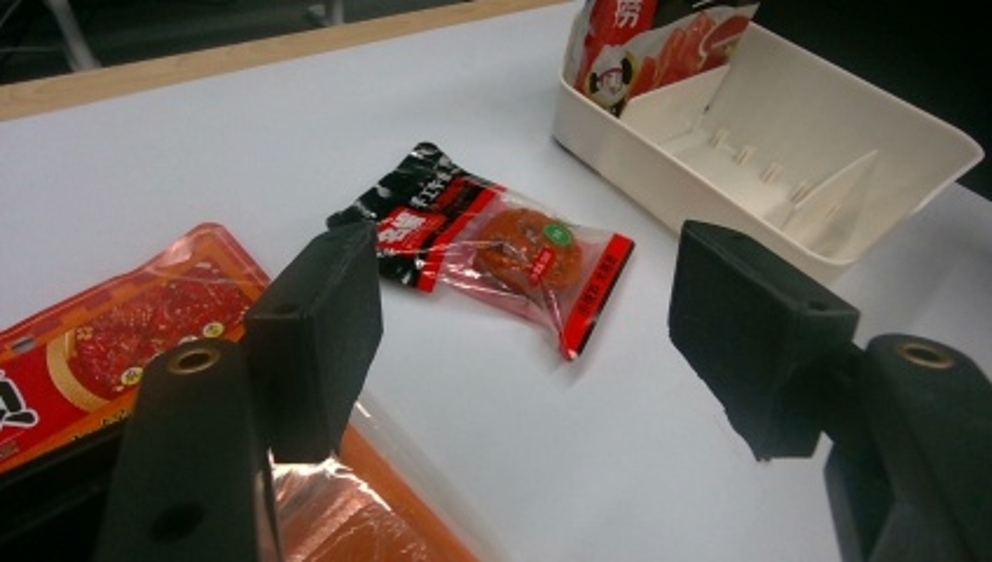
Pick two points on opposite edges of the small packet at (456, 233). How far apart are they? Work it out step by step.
True span: about 15.3 cm
Edges: (367, 191), (604, 305)
Span in pixels = sqrt((604 - 367)^2 + (305 - 191)^2) = 263 px
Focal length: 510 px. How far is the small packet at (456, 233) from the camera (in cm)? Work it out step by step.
Distance = focal length * true span / span in pixels = 510 * 15.3 / 263 = 29.7 cm
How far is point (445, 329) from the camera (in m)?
0.26
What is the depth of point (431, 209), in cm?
30.5
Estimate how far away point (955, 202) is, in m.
0.44
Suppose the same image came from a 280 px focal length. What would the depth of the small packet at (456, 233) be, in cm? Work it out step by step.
Distance = focal length * true span / span in pixels = 280 * 15.3 / 263 = 16.3 cm
